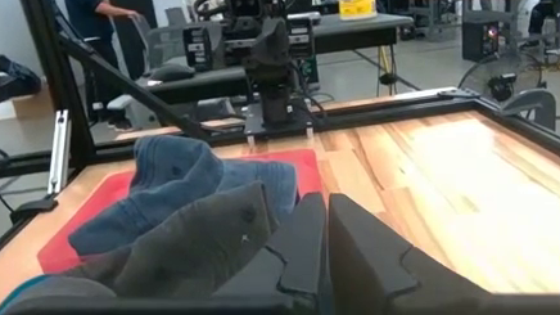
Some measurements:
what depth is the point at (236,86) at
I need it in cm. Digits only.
102.6

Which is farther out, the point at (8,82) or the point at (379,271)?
point at (8,82)

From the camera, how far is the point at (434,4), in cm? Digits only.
445.9

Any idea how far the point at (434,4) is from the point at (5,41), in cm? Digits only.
433.7

